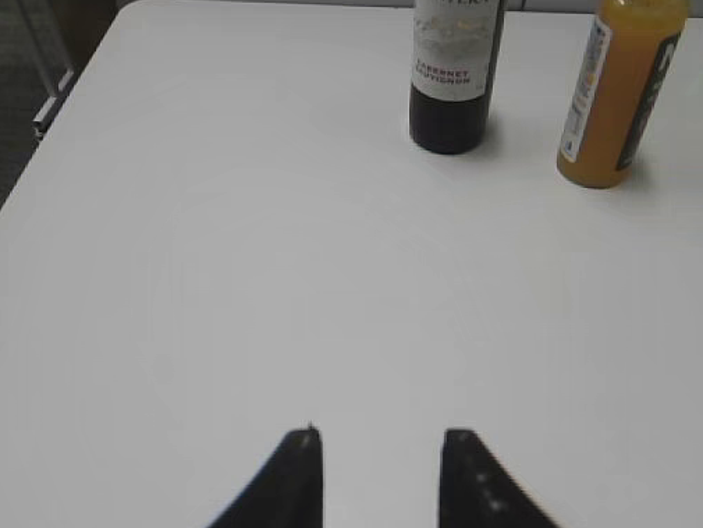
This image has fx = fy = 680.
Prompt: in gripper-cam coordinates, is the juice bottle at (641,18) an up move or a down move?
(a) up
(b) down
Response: a

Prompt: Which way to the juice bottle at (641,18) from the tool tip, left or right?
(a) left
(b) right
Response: b

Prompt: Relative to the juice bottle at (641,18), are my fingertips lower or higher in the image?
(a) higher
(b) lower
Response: b

